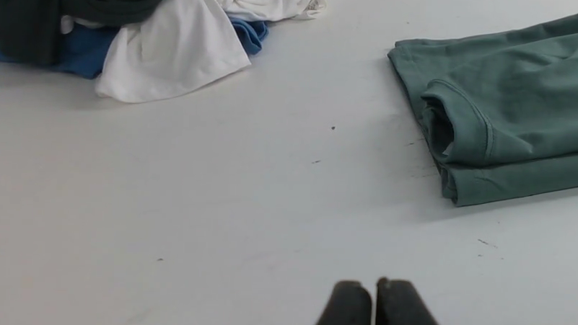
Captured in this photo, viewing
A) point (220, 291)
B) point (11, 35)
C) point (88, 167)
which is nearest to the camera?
point (220, 291)

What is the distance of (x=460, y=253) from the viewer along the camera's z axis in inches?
16.94

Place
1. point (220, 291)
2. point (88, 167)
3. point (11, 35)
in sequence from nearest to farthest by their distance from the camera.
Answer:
point (220, 291) → point (88, 167) → point (11, 35)

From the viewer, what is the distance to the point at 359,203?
1.583 ft

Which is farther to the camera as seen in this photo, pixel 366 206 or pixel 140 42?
pixel 140 42

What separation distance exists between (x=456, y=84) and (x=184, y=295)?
0.273 m

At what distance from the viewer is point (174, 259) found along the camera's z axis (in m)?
0.465

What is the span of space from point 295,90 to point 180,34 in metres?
0.125

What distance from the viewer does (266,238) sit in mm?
468

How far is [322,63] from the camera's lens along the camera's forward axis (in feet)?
2.136

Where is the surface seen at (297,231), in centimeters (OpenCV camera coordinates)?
(0.6, 5.0, 46.9)

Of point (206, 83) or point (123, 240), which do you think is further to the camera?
point (206, 83)

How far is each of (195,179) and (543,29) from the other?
0.358 m

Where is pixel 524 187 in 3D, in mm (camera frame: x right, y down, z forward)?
(168, 18, 453)

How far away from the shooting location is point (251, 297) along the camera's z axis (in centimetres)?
42.8

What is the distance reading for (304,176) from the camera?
20.35 inches

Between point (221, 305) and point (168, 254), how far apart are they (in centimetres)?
6.6

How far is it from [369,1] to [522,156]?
1.151ft

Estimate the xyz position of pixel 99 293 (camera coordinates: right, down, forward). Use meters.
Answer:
(-0.125, 0.087, 0.451)

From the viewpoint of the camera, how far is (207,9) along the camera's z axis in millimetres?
645

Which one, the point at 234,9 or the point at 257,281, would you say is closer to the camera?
the point at 257,281

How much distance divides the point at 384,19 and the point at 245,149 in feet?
0.829

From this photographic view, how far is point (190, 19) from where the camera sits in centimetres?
64.1
